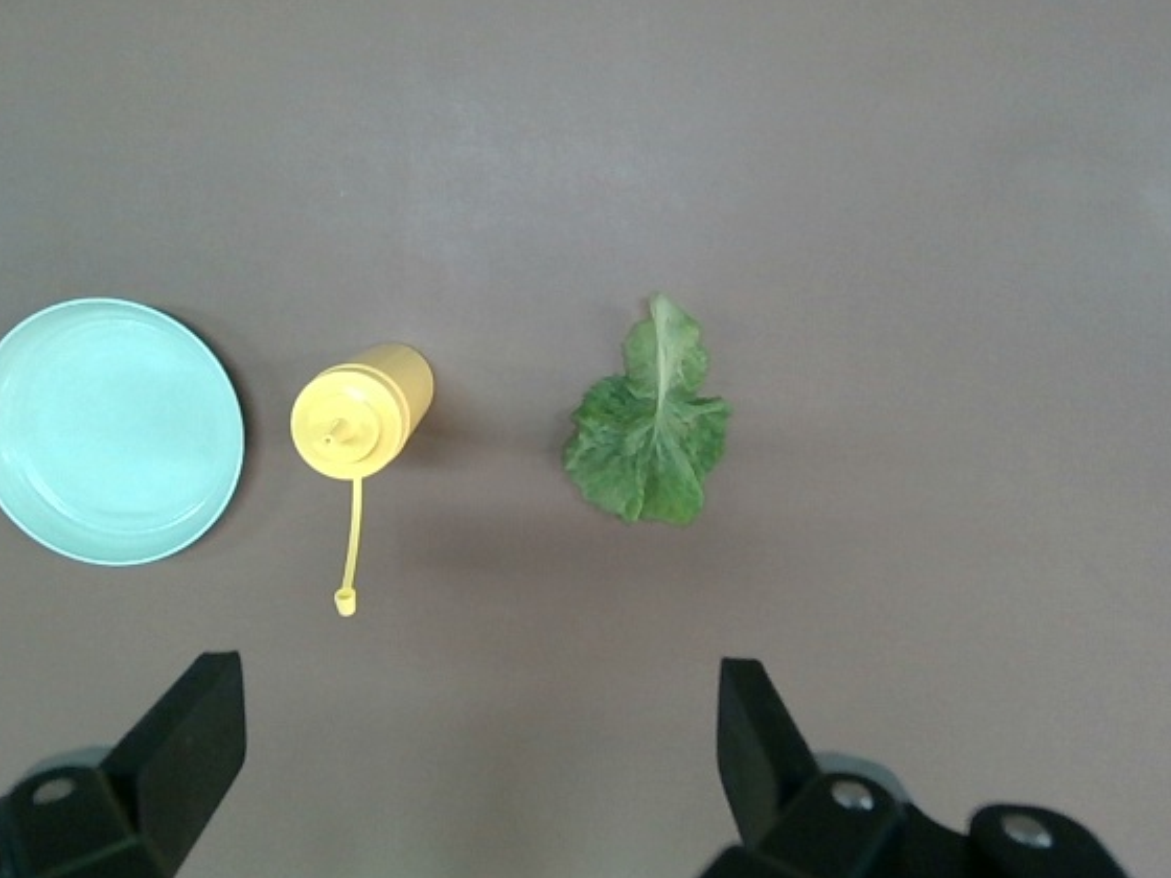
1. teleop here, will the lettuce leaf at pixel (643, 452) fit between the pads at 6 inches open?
yes
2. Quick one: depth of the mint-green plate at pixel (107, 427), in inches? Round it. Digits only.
24
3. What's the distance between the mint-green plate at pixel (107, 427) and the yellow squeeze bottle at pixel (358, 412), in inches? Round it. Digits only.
11
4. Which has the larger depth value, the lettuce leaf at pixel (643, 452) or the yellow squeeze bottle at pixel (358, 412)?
lettuce leaf
